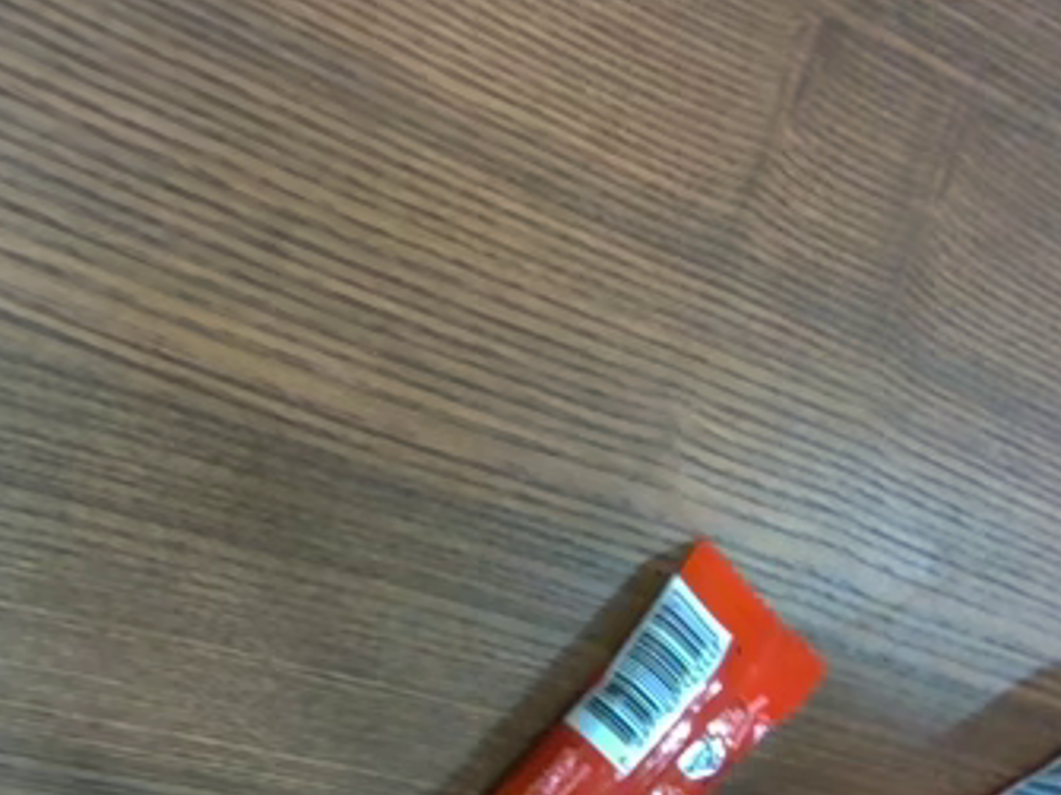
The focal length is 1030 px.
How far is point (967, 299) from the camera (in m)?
0.20
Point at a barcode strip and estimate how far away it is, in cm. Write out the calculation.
Pixel: (663, 669)
Endpoints: (601, 750), (705, 610)
Size in pixels = √((705 - 601)² + (750 - 610)²) = 174 px
True size ≈ 3.1 cm
Depth = focal length × true size / size in pixels = 1030 × 3.1 / 174 = 18.4 cm
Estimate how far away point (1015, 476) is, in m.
0.20
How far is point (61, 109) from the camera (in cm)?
14.6
